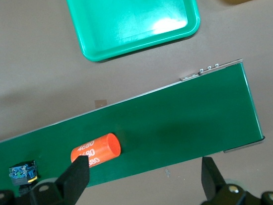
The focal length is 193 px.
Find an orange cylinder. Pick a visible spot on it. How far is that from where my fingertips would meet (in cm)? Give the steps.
Where the fingertips would meet: pixel (147, 161), depth ≈ 16.4 cm
Orange cylinder: pixel (96, 151), depth ≈ 35.3 cm
Forward = object depth - fingertip depth = 35.3 - 16.4 = 18.9 cm
Right of the fingertips ≈ -10.5 cm
Down from the fingertips ≈ 5.0 cm
Distance = sqrt(forward^2 + right^2 + down^2) = sqrt(18.9^2 + (-10.5)^2 + 5.0^2) = 22.2 cm
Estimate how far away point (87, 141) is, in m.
0.384
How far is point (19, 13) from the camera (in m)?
0.430
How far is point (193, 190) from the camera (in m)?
0.456
